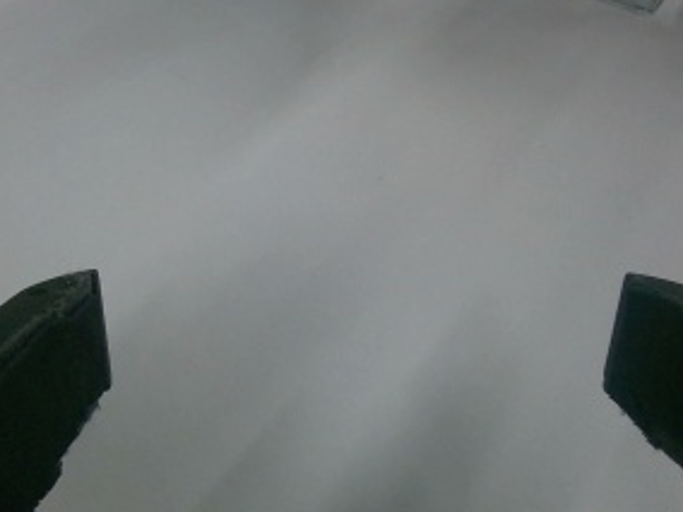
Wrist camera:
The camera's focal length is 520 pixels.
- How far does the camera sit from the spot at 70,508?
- 5.0 inches
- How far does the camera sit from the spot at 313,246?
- 7.2 inches
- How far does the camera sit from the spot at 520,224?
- 7.8 inches
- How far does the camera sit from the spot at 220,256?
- 6.9 inches
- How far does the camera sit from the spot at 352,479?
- 5.4 inches
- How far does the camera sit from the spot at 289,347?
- 6.2 inches
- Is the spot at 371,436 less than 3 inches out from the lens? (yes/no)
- no
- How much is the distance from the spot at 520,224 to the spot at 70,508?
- 6.7 inches
